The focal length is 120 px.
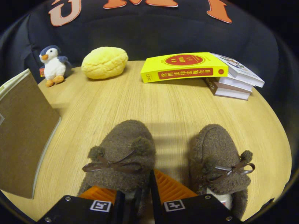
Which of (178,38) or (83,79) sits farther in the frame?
(178,38)

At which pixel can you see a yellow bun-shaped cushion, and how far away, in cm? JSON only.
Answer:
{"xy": [105, 62], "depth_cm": 33.7}

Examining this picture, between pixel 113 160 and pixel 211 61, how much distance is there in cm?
39.0

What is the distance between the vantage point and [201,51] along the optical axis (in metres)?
0.510

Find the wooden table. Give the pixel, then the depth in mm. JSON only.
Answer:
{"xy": [164, 104], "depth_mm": 295}

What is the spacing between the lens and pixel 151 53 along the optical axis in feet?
1.825

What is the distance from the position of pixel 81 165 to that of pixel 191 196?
0.191 metres

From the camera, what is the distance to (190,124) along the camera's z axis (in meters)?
0.249

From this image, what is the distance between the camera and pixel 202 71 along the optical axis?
0.993 feet

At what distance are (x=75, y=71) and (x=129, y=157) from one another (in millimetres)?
575

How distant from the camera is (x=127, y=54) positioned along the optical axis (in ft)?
1.861

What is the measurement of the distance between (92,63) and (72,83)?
14.7 cm

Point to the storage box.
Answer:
(10, 133)

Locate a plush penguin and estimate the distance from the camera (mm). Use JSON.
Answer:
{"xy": [54, 65], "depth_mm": 358}

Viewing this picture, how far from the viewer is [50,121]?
0.697 ft

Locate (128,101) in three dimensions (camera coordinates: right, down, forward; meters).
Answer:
(-0.053, -0.031, 0.303)

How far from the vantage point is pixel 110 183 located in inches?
3.41

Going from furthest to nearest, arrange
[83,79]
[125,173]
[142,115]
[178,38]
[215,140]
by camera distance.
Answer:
[178,38], [83,79], [142,115], [215,140], [125,173]

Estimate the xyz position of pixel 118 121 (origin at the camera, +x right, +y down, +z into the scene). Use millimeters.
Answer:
(-68, 23, 253)

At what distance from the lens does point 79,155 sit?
7.38 inches

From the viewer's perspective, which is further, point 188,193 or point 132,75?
point 132,75
